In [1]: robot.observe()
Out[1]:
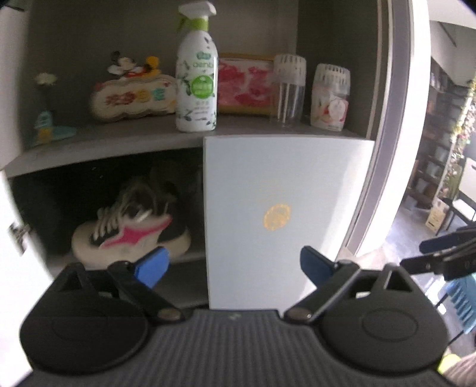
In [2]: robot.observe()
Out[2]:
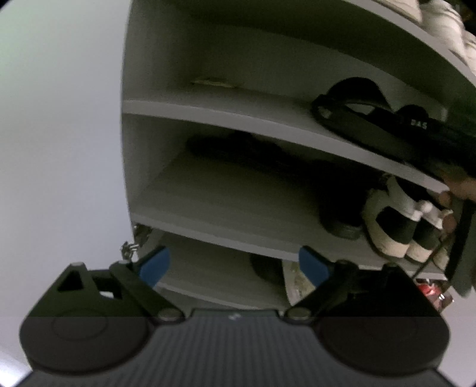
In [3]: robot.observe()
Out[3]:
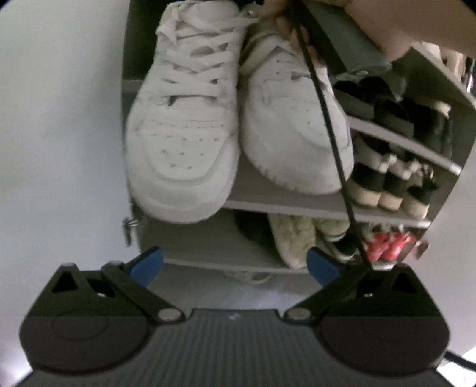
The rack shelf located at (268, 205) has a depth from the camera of 0.38m.
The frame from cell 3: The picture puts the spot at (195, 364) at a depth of 0.04m.
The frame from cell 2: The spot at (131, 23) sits 0.18m from the camera.
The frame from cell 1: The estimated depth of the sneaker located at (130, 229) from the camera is 0.34m.
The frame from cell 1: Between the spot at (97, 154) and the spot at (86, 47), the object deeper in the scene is the spot at (86, 47).
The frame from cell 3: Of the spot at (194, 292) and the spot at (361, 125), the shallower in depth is the spot at (361, 125).
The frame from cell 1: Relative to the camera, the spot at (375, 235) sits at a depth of 1.35m.
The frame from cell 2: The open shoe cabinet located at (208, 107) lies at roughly 0.23m from the camera.
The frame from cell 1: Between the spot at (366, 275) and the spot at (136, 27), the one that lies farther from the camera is the spot at (136, 27).
